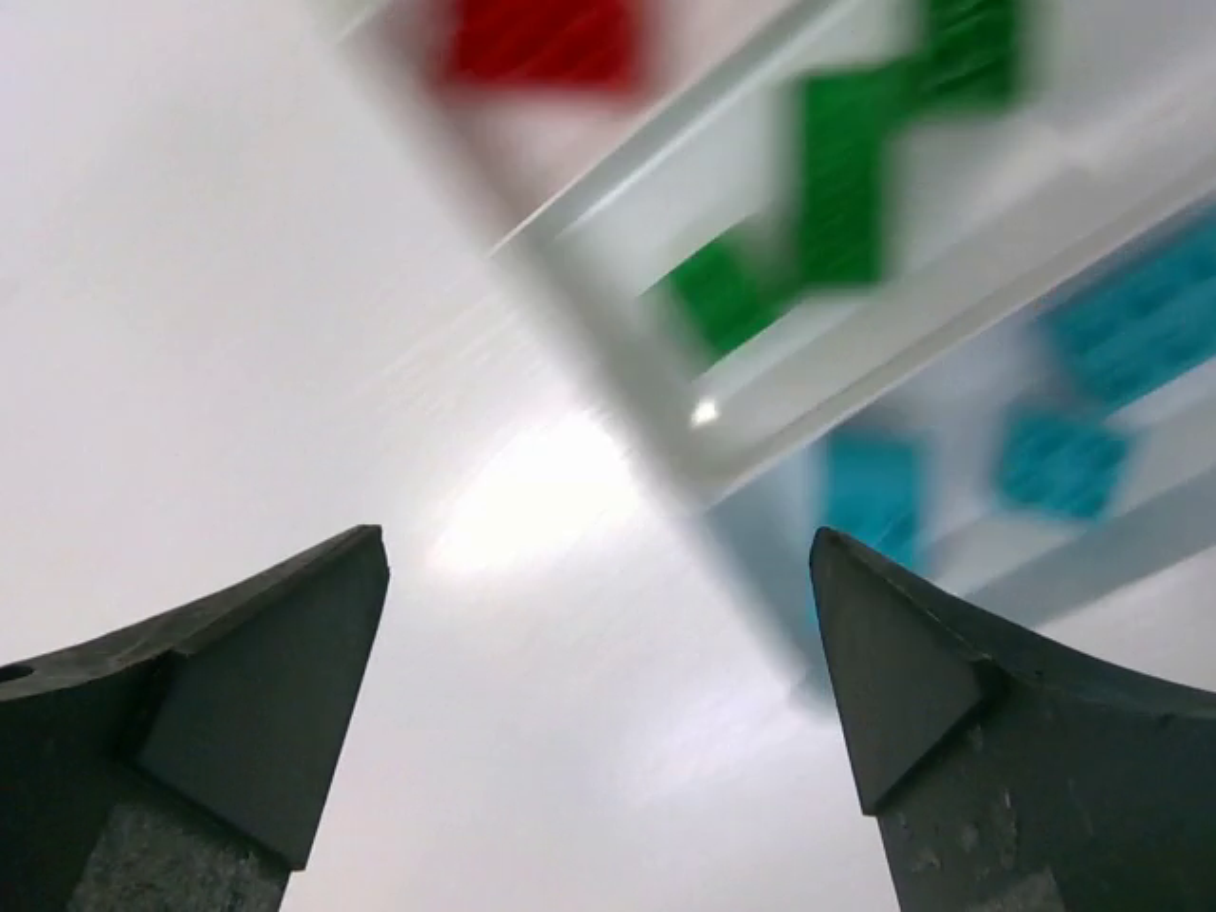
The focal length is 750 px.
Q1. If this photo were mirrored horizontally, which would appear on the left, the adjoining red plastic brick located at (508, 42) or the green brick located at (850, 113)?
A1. the green brick

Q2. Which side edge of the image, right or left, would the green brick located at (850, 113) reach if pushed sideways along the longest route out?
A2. left

